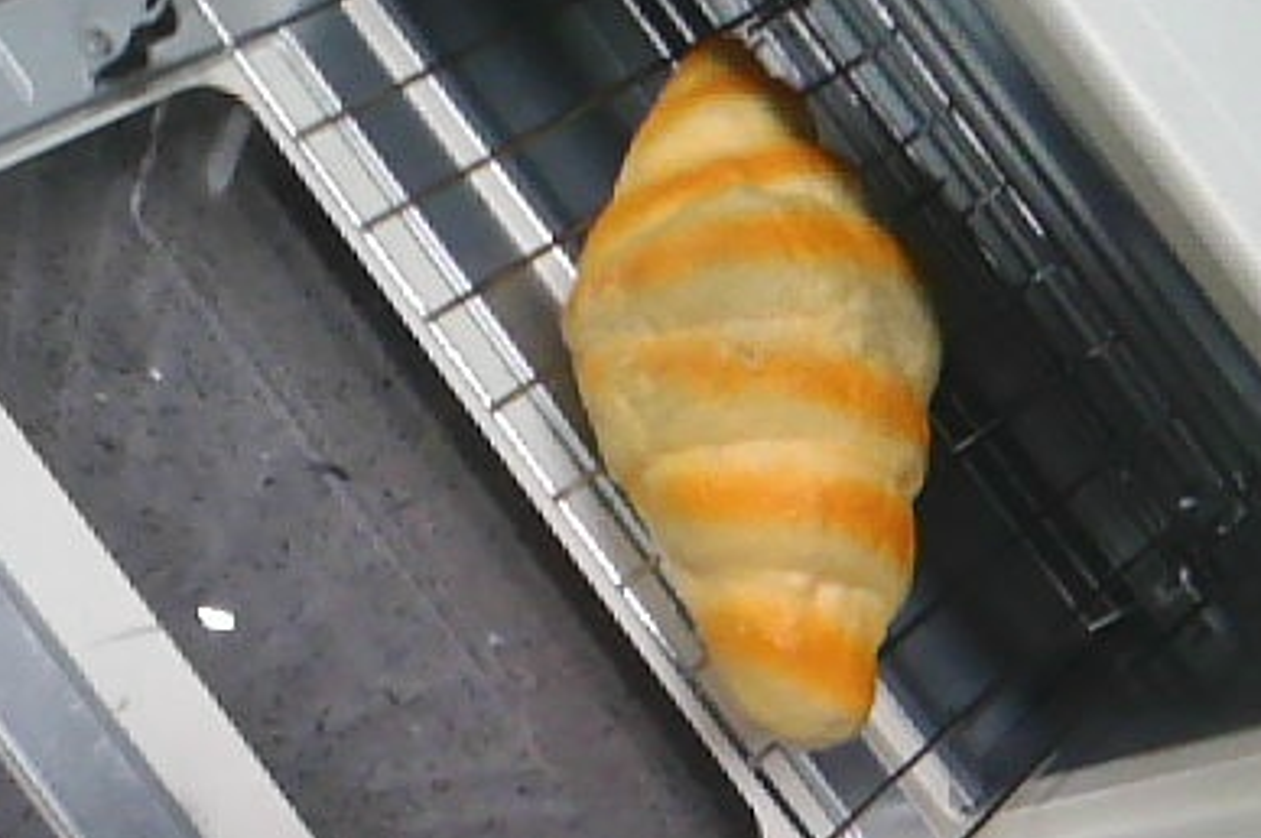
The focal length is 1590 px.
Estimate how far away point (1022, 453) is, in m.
0.45
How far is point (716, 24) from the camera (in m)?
0.43
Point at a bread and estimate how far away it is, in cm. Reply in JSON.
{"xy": [745, 323], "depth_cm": 30.1}
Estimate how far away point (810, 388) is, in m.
0.30
